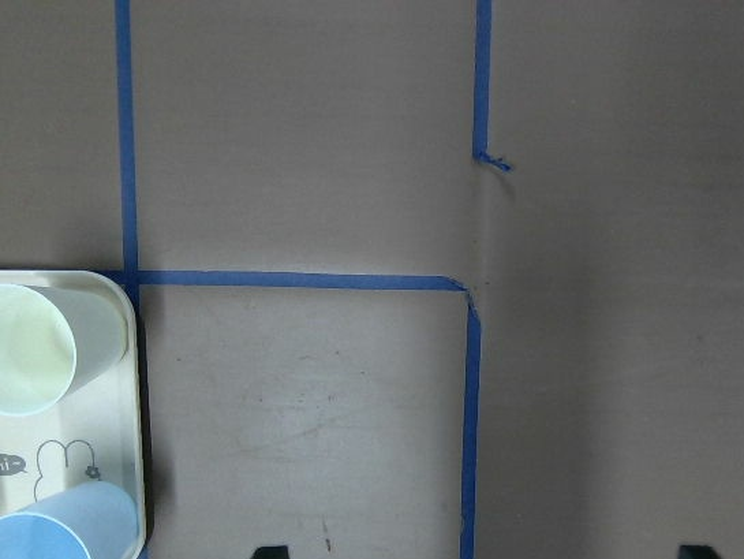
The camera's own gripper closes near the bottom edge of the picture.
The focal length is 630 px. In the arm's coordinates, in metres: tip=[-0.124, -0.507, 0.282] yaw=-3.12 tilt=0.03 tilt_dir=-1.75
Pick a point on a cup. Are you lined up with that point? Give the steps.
Cup: at (52, 341)
Going straight down, the gripper lands at: (458, 377)
Offset right in the picture ≈ -0.288 m
Offset up in the picture ≈ 0.033 m
Picture right, in the arm's axes = (cos(yaw), sin(yaw)) = (cos(-3.12), sin(-3.12)) = (-1.000, -0.022)
Picture up, in the arm's axes = (-sin(yaw), cos(yaw)) = (0.022, -1.000)
Move = offset right × picture right + offset up × picture up = -0.288 × (-1.000, -0.022) + 0.033 × (0.022, -1.000) = (0.289, -0.027) m
New position = tip + move = (-0.124, -0.507) + (0.289, -0.027) = (0.165, -0.534) m
Length of the move = √(0.289² + (-0.027)²) = 0.290 m
Lined up (within 0.02 m)? 0.290 ≥ 0.02, so no
